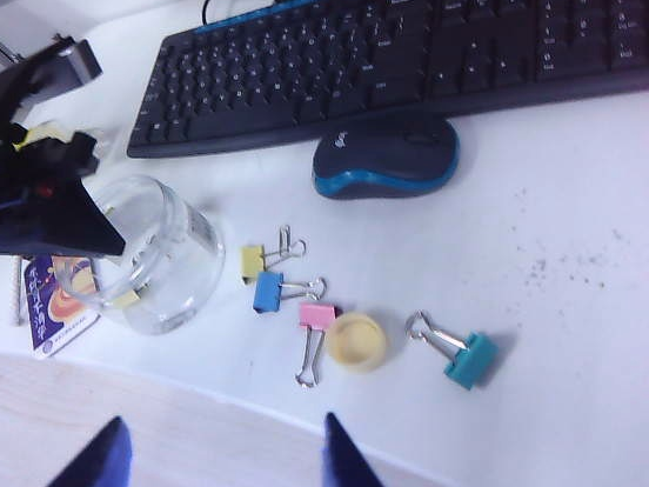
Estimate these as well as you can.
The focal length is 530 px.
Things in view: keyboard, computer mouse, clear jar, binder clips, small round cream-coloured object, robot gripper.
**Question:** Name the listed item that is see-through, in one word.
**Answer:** Jar

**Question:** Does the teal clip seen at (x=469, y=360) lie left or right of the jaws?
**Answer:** right

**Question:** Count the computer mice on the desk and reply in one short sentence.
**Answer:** There is one computer mouse on the desk.

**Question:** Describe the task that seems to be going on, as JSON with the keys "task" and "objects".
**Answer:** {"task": "tidying binder clips on a desk, perhaps into the clear jar", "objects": ["binder clips", "clear jar"]}

